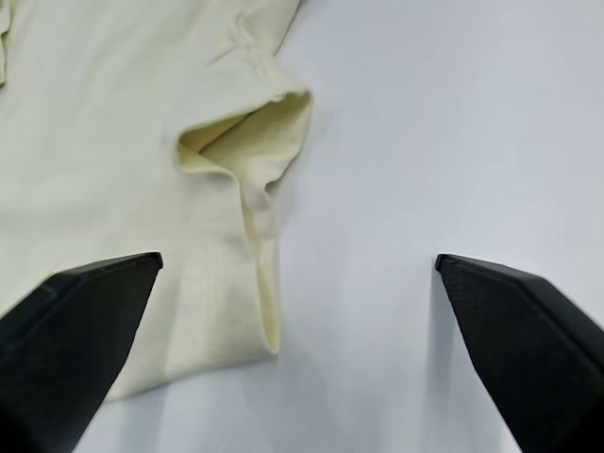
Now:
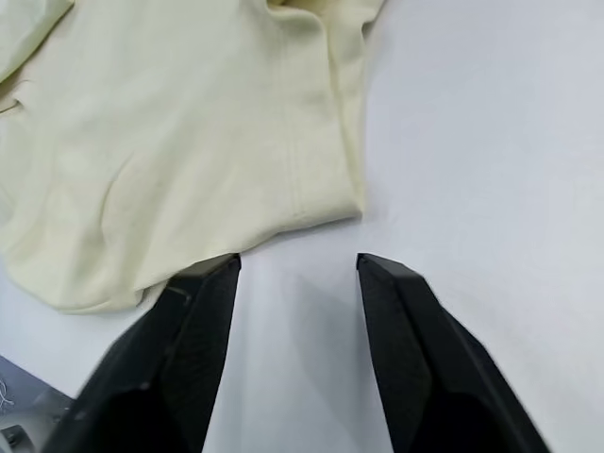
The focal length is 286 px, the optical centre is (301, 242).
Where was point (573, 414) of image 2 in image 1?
out of view
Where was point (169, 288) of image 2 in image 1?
on the gripper
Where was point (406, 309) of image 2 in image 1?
on the gripper
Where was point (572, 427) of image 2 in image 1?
out of view
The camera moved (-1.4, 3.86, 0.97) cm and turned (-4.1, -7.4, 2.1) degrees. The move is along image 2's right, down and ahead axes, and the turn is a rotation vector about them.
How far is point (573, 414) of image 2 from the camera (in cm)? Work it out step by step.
Same point in image 1: out of view, so can't triangulate
Depth: about 7.7 cm
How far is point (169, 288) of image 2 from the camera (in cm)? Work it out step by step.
Same point in image 1: it moves with the camera, so can't triangulate
Depth: about 6.8 cm
